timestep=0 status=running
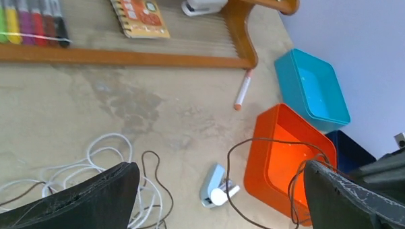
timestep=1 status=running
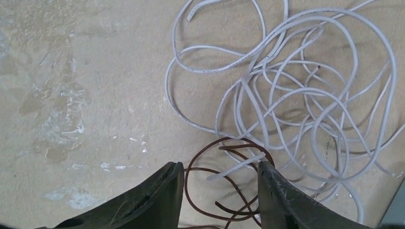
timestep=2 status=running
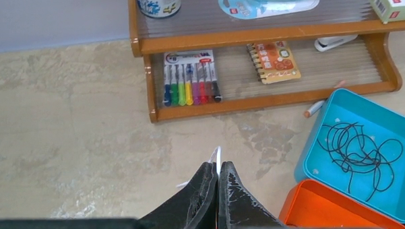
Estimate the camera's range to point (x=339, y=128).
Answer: Somewhere near 52.3 cm.
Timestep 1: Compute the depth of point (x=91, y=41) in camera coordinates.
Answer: Depth: 20.1 cm.
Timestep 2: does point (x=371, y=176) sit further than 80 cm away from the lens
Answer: No.
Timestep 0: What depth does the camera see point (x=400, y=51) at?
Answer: The depth is 63.7 cm.
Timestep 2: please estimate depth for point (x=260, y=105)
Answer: Looks like 52.7 cm.
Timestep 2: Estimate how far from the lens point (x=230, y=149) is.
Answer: About 51.3 cm.
